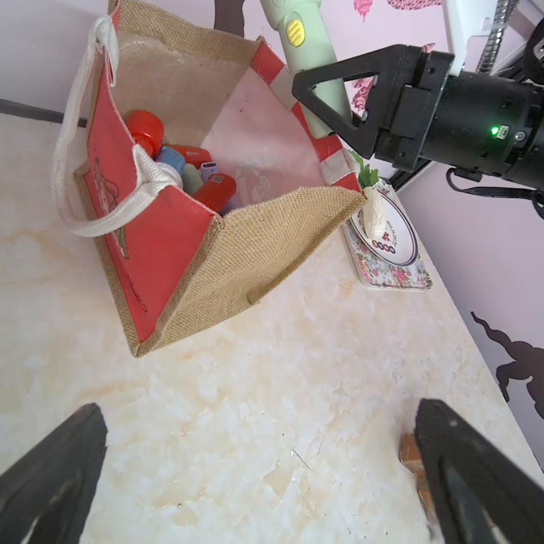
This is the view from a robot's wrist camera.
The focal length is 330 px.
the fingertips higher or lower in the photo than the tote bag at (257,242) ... lower
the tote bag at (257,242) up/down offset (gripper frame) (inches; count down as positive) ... 1.7
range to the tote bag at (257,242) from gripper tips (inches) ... 7.7
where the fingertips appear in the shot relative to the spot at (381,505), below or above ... above
